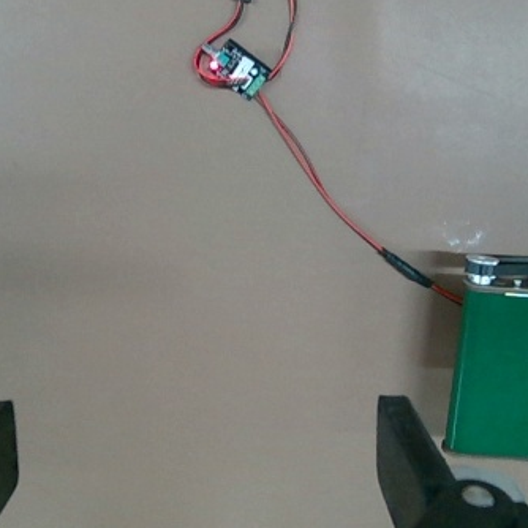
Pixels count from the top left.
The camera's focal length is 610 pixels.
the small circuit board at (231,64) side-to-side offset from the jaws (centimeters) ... 0.3 to the right
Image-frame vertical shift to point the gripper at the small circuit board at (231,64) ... up
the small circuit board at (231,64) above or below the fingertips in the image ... above
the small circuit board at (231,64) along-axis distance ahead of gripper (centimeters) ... 40.2
